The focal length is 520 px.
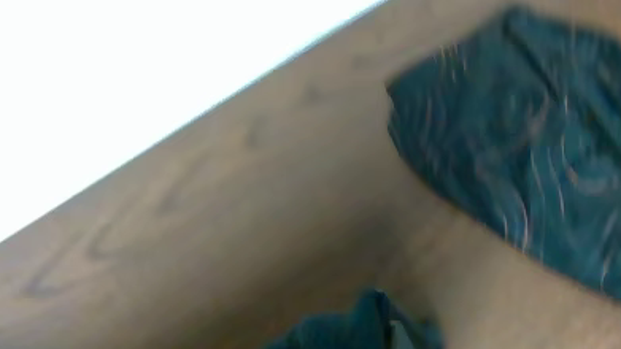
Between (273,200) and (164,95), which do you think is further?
(164,95)

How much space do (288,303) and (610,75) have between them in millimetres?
413

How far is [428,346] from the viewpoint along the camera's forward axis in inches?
18.84

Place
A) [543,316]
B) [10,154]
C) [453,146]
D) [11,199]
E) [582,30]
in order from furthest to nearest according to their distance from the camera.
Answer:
[11,199] → [10,154] → [582,30] → [453,146] → [543,316]

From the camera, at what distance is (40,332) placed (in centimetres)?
65.3

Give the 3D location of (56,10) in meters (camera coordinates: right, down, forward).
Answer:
(-0.248, -0.162, 0.538)

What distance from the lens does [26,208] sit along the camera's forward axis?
2.355ft

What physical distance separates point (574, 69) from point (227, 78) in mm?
419

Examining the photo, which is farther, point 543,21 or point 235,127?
point 235,127

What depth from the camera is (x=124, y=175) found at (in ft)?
2.35

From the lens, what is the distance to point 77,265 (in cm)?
67.8

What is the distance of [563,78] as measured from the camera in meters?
0.49

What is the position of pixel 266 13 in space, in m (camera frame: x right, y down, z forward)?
(-0.052, -0.196, 0.637)

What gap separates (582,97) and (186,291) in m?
0.47

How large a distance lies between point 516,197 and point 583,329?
13.3 cm

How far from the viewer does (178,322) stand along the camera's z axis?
0.59m

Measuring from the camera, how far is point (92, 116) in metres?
0.65

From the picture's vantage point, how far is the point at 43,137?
644 millimetres

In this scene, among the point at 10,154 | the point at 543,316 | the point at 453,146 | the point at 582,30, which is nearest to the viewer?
the point at 543,316

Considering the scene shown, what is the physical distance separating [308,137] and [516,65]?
0.26 m

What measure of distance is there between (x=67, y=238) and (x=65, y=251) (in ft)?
0.06

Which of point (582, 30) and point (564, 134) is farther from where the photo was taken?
point (582, 30)

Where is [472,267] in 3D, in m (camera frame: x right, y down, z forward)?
(0.161, 0.092, 0.496)
